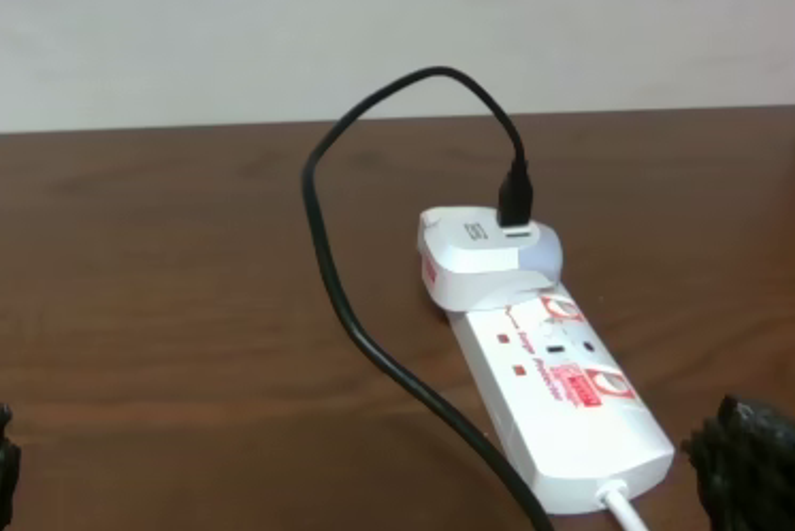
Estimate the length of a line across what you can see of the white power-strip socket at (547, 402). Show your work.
Actual span ≈ 6.3 cm
Opposite edges: (499, 436), (612, 359)
Span in pixels = sqrt((612 - 499)^2 + (436 - 359)^2) = 137 px
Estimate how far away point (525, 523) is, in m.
0.270
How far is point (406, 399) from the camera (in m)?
0.326
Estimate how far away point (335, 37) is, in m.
0.589
